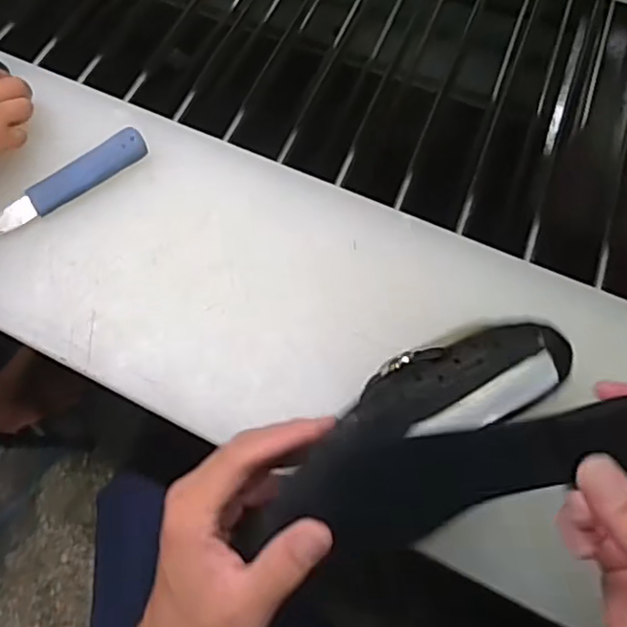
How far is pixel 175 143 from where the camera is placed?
1.808 feet

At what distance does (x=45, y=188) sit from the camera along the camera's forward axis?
506 millimetres

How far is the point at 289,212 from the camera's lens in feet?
1.768

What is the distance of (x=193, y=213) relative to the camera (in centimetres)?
53.1

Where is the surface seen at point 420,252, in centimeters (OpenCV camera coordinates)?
(8.8, -5.8, 52.6)

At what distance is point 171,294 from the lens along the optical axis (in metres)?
0.507

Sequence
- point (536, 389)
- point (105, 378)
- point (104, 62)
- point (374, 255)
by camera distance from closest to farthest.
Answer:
point (536, 389) → point (105, 378) → point (374, 255) → point (104, 62)

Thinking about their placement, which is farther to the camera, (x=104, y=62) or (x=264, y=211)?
(x=104, y=62)

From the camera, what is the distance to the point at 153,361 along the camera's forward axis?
48.6cm

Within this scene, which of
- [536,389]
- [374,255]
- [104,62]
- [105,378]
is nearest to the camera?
[536,389]

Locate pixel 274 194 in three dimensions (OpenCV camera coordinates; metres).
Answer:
(-0.038, -0.113, 0.543)

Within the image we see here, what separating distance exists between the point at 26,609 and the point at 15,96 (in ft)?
3.066

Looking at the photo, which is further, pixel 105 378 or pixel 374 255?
pixel 374 255

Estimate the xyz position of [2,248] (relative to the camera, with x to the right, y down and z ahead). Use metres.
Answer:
(-0.270, -0.058, 0.493)

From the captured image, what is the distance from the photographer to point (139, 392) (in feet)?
1.567

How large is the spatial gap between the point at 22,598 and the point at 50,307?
82.9 centimetres

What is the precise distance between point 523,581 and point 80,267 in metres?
0.396

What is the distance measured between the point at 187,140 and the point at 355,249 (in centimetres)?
19.4

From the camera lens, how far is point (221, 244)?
0.524 m

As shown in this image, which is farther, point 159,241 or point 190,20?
point 190,20

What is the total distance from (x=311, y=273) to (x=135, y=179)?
7.39 inches

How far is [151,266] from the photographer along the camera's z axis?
1.683 feet

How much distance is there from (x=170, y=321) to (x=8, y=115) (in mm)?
236
